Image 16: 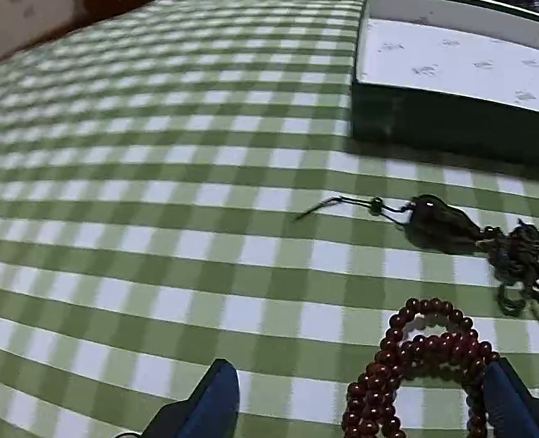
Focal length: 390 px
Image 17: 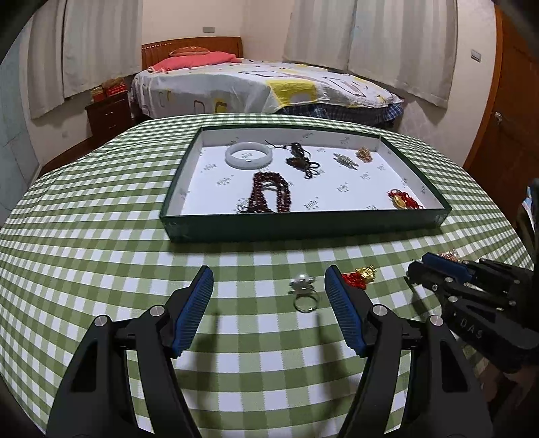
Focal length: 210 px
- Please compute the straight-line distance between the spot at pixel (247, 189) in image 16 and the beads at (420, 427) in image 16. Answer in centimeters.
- About 12.6 centimeters
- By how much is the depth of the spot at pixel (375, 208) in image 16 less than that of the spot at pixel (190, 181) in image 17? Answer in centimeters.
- 8.0 centimeters
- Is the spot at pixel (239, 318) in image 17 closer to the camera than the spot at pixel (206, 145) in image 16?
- Yes
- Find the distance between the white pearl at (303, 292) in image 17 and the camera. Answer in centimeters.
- About 15.6 centimeters
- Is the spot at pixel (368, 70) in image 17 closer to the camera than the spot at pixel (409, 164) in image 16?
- No
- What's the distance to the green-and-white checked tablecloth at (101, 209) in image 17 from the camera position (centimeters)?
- About 20.5 centimeters
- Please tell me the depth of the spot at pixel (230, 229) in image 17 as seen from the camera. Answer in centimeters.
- About 17.3 centimeters
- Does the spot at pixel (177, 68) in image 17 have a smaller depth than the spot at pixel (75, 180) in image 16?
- No
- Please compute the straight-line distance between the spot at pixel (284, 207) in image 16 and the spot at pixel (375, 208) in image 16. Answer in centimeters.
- About 4.0 centimeters
